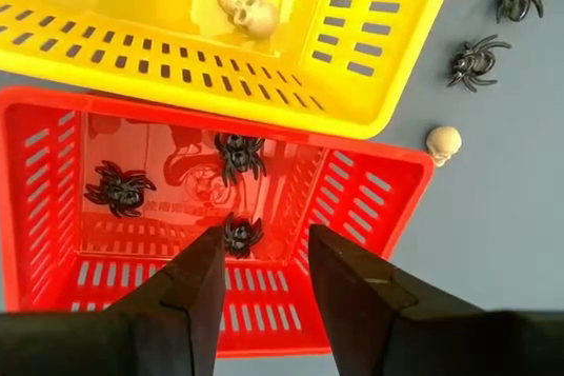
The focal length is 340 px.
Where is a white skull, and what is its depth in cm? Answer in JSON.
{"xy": [445, 141], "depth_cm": 18.7}
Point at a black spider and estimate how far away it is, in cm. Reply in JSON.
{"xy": [118, 193], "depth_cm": 16.9}
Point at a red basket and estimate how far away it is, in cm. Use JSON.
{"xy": [82, 254], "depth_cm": 18.3}
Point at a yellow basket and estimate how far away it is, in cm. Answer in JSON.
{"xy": [314, 79], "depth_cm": 14.8}
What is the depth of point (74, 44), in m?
0.108
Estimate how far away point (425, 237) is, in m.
0.232
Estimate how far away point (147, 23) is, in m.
0.140
